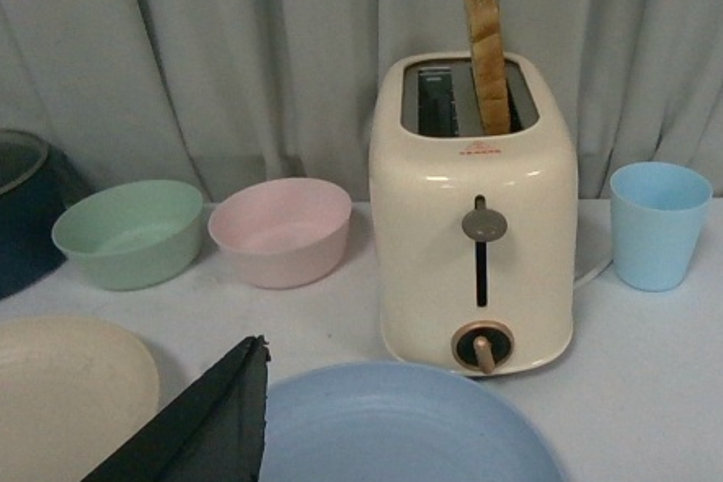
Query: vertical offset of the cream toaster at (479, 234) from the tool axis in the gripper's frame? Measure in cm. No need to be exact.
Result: Down: 12 cm
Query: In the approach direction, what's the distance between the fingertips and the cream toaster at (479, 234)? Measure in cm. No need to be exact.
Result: Approx. 21 cm
